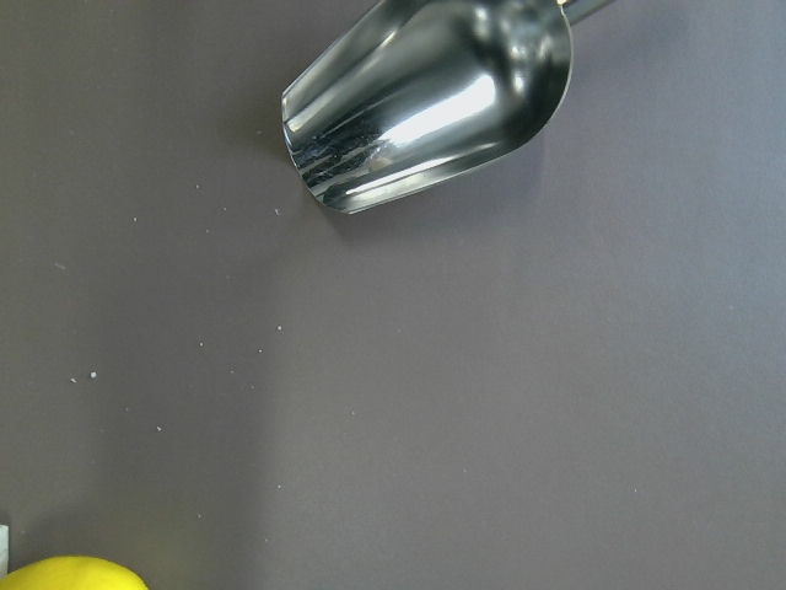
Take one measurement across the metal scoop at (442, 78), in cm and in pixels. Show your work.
Real size: about 14.8 cm
Opposite edges: (286, 141), (569, 27)
Size in pixels = sqrt((569 - 286)^2 + (141 - 27)^2) = 305 px
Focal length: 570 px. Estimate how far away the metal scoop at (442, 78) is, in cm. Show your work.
Distance from the camera = focal length * real size / size in pixels = 570 * 14.8 / 305 = 27.7 cm
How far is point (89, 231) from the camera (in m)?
0.303
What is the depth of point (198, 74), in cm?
30.3
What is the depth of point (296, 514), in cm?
31.2
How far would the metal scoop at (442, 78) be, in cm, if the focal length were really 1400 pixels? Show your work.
Distance from the camera = focal length * real size / size in pixels = 1400 * 14.8 / 305 = 67.9 cm
